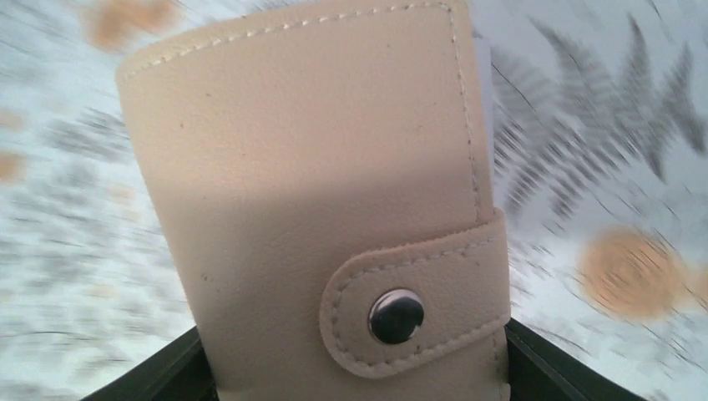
Prompt: How distant is point (111,124) from point (385,75)? Report lengths in inches.
Response: 10.6 in

Prompt: Depth order question: does point (255,99) come after point (111,124) going away from the camera? (yes/no)
Response: no

Prompt: Which has the larger distance to the camera, point (297,266) or point (98,323)?
Response: point (98,323)

Prompt: Check whether the distance from the camera to point (482,41) exceeds 19 in. (yes/no)
Response: no

Prompt: Report the depth value at point (385,75). Report lengths in inches.
Response: 2.4 in

Prompt: At what distance from the camera does point (113,318) appear? Report lengths in inches.
Response: 9.4 in

